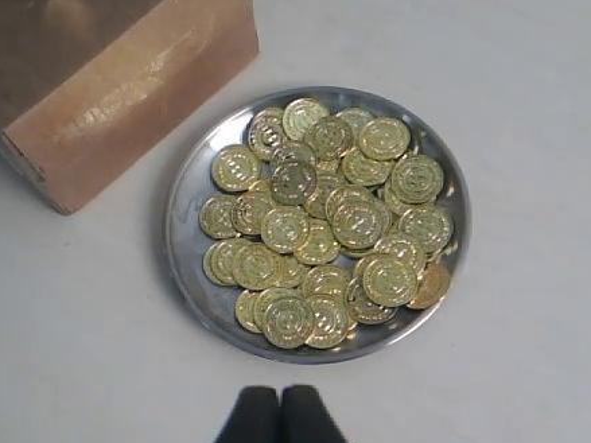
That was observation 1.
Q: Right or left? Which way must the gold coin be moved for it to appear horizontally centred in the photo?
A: Left
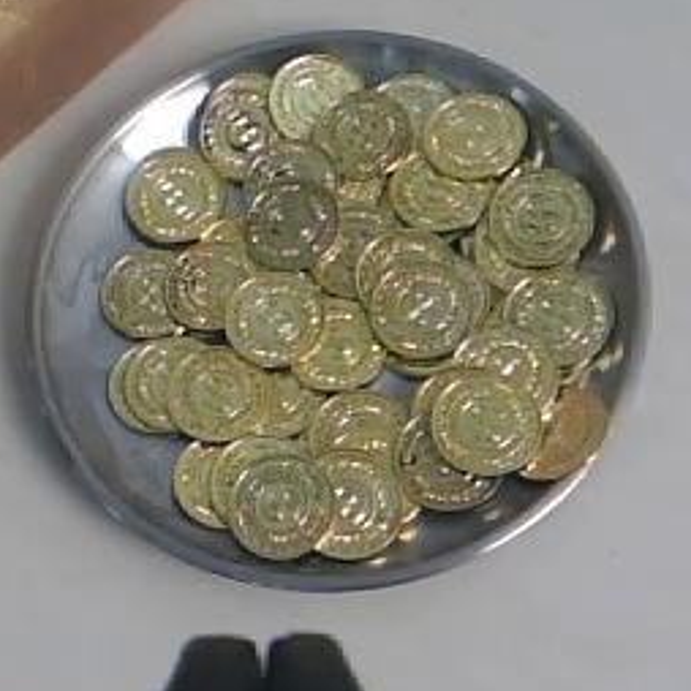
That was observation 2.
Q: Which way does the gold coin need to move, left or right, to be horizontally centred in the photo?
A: Left
